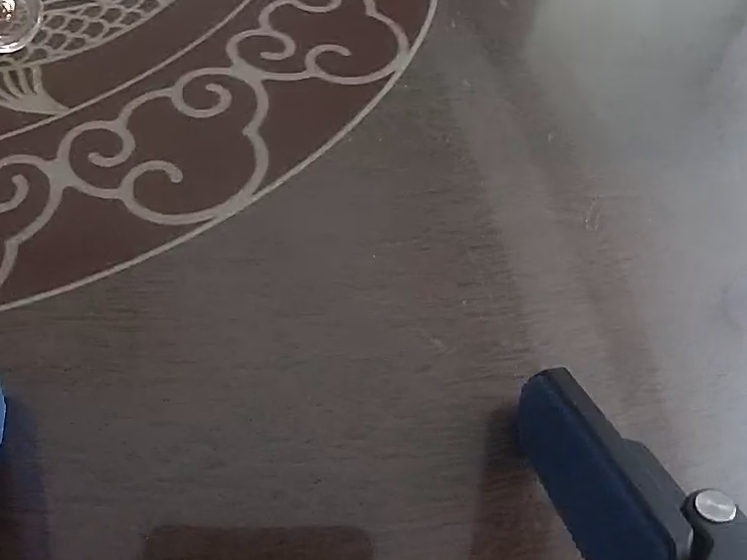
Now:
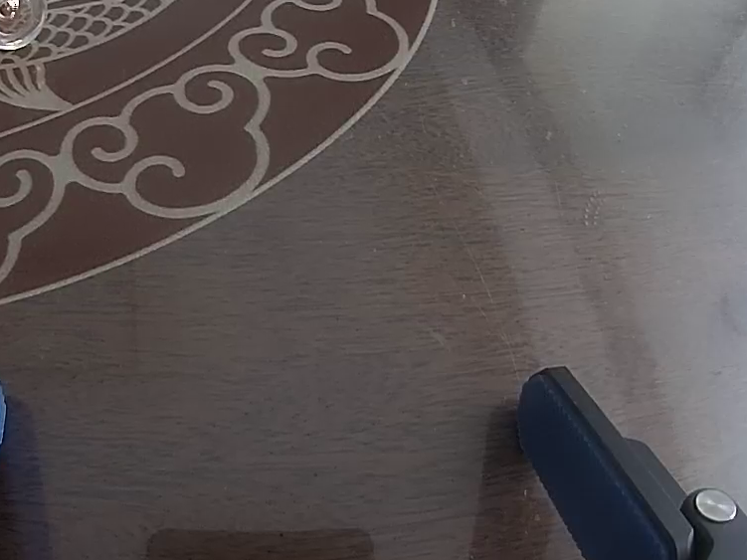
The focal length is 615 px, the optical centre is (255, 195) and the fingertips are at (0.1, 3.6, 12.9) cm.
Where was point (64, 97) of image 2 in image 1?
[60, 101]
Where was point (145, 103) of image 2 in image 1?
[142, 107]
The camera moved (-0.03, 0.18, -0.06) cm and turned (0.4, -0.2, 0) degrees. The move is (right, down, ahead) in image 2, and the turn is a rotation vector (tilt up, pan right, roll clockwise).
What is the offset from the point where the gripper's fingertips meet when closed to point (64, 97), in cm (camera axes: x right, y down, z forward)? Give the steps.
In image 1: (60, 101)
Lens distortion: small
Without the rotation = (60, 101) rotated by (-0.4, 0.2, 0) degrees = (63, 105)
Shift in y = 105 - 97 = 8 px, too small to triangulate
Estimated depth ≈ 16.6 cm
Right of the camera ≈ -5.4 cm
Down from the camera ≈ -2.8 cm
Offset = (right, down, depth) - fingertips = (-5.4, -2.8, 16.6) - (0.1, 3.6, 12.9) = (-5.5, -6.4, 3.7) cm
Between the fingers? no
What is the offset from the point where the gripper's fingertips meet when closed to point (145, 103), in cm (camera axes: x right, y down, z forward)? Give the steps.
In image 1: (142, 107)
Lens distortion: small
Without the rotation = (142, 107) rotated by (-0.4, 0.2, 0) degrees = (144, 111)
Shift in y = 111 - 103 = 8 px, too small to triangulate
Estimated depth ≈ 16.4 cm
Right of the camera = (x - centre x) × depth / focal length = (145 - 255) × 16.4 / 615 = -2.9 cm
Down from the camera = (y - centre y) × depth / focal length = (103 - 195) × 16.4 / 615 = -2.5 cm
Offset = (right, down, depth) - fingertips = (-2.9, -2.5, 16.4) - (0.1, 3.6, 12.9) = (-3.0, -6.1, 3.5) cm
Between the fingers? no
